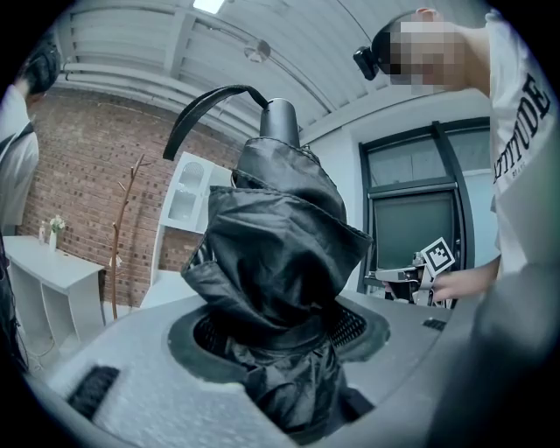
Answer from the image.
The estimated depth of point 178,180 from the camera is 0.91 m.
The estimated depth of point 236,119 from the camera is 1.26 m.
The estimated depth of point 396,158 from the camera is 1.19 m.
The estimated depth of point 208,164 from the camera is 1.07 m.
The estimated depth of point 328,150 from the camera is 1.44 m.
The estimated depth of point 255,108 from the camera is 1.43 m.
